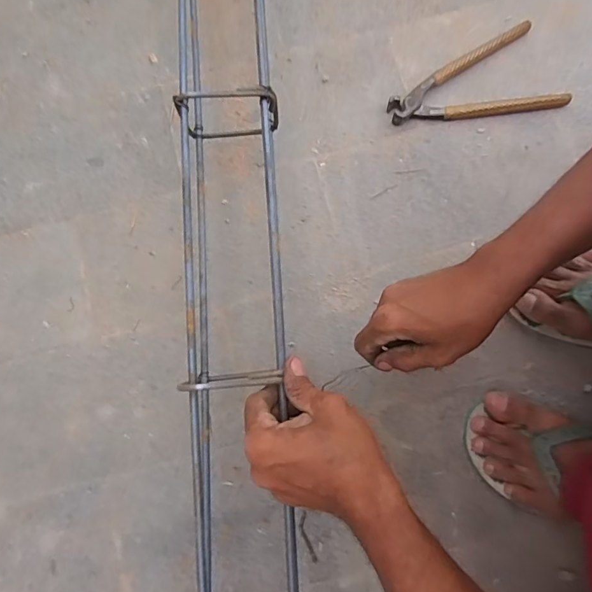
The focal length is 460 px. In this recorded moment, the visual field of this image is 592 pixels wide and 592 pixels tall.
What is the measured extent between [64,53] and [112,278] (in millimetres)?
317

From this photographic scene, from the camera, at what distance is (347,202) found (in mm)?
548

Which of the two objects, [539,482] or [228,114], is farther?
[228,114]

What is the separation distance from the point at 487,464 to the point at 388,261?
23.7 centimetres

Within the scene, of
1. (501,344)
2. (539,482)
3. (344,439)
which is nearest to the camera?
(344,439)

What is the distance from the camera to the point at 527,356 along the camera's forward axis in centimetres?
51.4

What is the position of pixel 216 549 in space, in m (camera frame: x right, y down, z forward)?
(-0.081, 0.259, 0.478)

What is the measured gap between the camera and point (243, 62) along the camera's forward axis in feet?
1.925

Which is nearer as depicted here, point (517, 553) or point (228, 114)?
point (517, 553)

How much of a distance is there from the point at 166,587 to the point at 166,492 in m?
0.090

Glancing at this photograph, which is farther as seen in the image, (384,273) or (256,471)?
(384,273)

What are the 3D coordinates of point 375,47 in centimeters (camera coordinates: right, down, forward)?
(10.3, -32.2, 58.9)

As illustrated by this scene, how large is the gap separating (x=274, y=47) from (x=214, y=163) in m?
0.176

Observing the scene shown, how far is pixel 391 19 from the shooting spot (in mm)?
598

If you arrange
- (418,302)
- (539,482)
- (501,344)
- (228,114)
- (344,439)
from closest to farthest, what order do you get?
1. (344,439)
2. (418,302)
3. (539,482)
4. (501,344)
5. (228,114)

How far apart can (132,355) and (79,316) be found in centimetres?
7.8

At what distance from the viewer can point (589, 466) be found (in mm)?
393

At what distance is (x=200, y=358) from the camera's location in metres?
0.466

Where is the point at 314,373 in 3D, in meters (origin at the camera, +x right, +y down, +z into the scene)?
(0.021, 0.085, 0.514)

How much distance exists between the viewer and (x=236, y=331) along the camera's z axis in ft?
1.726

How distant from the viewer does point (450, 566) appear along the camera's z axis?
0.307 m

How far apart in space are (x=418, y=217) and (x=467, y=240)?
62 millimetres

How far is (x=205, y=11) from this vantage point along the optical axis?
1.979 feet
